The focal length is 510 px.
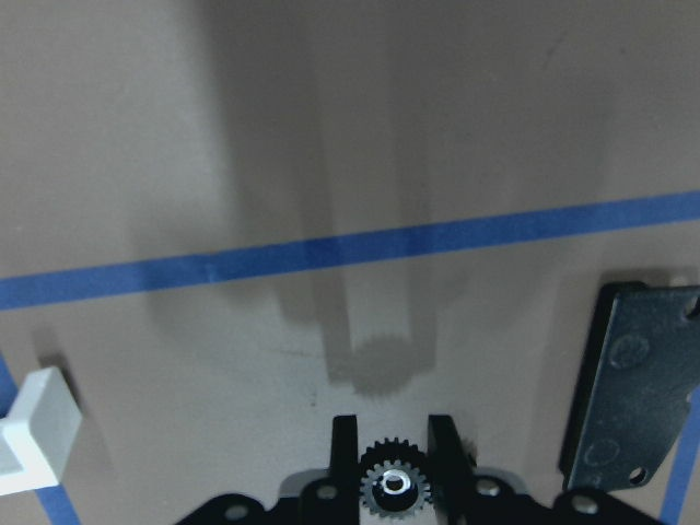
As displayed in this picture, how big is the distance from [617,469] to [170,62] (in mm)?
205

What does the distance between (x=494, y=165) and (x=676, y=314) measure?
80 mm

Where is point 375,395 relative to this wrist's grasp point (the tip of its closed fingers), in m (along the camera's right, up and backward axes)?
(-0.005, 0.012, -0.016)

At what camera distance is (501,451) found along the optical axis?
0.194 meters

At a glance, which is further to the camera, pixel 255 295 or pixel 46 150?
pixel 255 295

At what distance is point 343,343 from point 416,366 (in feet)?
0.089

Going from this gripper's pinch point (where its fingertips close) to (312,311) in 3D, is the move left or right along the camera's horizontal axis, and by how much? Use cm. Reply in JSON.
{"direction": "left", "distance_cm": 2.5}

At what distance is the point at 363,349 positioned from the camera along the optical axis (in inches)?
6.59

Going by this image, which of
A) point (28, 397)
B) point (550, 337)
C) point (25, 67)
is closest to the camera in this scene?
point (25, 67)

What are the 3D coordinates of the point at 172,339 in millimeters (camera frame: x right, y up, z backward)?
(-56, -23, -157)

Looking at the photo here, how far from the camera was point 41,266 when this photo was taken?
0.143 meters

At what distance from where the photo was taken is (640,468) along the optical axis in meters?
0.196

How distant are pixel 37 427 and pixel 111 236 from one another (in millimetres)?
56

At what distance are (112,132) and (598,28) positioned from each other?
13.0 cm

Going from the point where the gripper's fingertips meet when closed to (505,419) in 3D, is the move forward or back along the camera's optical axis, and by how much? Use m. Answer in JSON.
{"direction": "forward", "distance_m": 0.028}

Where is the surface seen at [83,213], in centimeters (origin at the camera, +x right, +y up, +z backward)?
(-7.3, 1.4, -13.8)

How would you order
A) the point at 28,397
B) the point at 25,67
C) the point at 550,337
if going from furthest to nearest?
the point at 550,337 > the point at 28,397 > the point at 25,67

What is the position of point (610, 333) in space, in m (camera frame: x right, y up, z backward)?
(0.083, -0.022, -0.164)

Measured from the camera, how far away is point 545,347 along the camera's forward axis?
0.176 metres

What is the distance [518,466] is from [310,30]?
173 millimetres

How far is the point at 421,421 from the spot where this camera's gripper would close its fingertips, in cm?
2.6

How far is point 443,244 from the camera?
0.507ft

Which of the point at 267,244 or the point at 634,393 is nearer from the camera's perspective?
the point at 267,244

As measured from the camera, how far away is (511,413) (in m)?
0.187

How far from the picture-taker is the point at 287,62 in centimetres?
12.8

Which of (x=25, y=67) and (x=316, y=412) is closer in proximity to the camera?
(x=25, y=67)

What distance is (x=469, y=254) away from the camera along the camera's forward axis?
15.7 centimetres
